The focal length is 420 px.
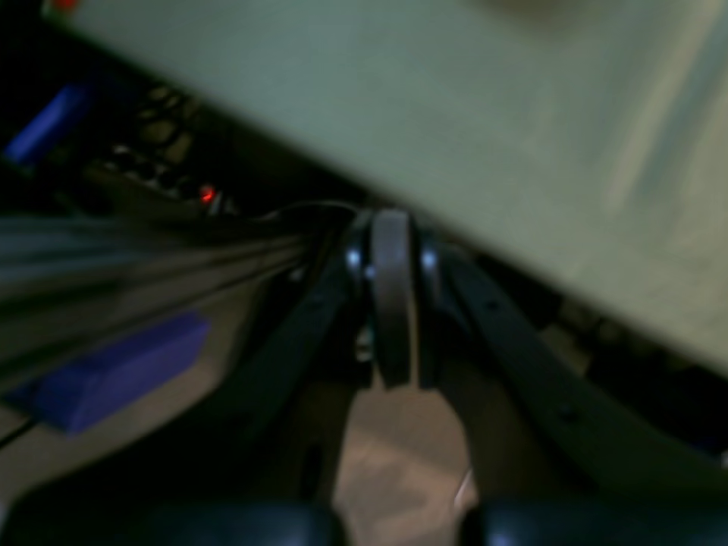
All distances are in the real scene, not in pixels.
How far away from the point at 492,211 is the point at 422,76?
0.06 m

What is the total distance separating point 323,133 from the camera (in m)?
0.17

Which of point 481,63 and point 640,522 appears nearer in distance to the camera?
point 640,522

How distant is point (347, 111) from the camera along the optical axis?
0.16m

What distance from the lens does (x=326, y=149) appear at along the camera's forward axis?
168mm

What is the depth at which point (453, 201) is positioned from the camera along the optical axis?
0.17m

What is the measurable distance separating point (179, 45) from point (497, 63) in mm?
123

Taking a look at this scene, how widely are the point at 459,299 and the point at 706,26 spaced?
16.8 centimetres

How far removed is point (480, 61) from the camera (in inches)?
6.24

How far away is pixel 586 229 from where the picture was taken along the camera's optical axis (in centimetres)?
16.3

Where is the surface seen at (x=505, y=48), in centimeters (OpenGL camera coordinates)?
(5.6, 8.8, -15.7)

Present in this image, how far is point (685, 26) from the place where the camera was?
15.0 cm

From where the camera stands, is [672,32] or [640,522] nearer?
[640,522]

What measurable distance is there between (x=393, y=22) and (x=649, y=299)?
155mm

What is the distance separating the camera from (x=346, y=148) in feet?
0.55

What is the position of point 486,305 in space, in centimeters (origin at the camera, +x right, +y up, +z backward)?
(2.5, -0.7, -8.2)

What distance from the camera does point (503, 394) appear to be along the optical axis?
6.6 cm

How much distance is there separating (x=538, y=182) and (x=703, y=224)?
0.238ft

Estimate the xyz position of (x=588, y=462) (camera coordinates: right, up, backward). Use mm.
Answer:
(27, -23, -48)

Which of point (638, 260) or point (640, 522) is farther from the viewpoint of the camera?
point (638, 260)
